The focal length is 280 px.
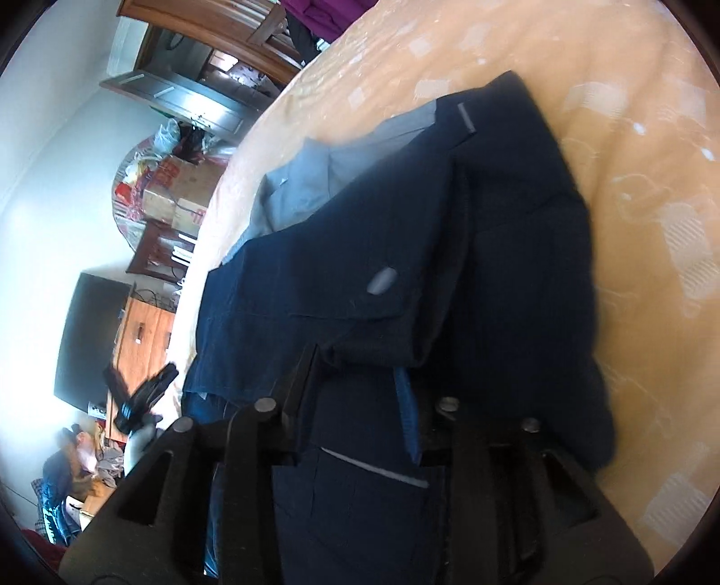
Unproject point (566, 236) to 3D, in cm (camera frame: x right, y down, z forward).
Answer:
(8.2, -2.0, 8.5)

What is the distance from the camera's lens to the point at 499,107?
0.399ft

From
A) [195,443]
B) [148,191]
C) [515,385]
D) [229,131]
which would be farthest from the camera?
[229,131]

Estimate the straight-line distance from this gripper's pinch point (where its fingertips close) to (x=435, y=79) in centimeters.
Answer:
24.6

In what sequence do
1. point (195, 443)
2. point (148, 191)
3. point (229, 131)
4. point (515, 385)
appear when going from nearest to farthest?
point (195, 443)
point (515, 385)
point (148, 191)
point (229, 131)

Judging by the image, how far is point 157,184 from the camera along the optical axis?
1.405 meters

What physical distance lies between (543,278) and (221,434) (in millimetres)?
125

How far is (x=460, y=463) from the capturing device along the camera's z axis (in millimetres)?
55

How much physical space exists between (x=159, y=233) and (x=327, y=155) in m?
1.915

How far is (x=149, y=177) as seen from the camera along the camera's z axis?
1426 mm

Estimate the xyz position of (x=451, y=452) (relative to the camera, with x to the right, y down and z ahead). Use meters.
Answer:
(0.025, 0.044, 0.061)

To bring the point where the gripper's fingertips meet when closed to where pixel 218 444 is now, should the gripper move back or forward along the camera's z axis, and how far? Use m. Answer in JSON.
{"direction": "back", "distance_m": 0.065}

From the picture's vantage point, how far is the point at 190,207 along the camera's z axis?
1.500m

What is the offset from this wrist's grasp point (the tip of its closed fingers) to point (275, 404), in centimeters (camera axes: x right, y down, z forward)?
(-2.7, 0.1, -4.9)

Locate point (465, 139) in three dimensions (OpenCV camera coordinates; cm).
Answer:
(6.1, -8.4, 13.3)

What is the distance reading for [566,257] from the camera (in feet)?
0.273

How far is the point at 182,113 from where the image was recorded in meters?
1.736

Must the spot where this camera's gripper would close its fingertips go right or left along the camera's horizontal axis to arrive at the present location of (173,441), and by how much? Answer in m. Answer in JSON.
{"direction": "left", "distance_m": 0.056}

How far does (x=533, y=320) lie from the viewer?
3.55 inches

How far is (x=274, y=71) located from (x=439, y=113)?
217.1 cm

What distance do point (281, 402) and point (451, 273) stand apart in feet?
0.285

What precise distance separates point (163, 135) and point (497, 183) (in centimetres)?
254.9

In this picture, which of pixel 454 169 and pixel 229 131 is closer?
pixel 454 169

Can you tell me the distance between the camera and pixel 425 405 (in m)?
0.080

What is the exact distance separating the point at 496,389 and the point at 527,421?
27 mm
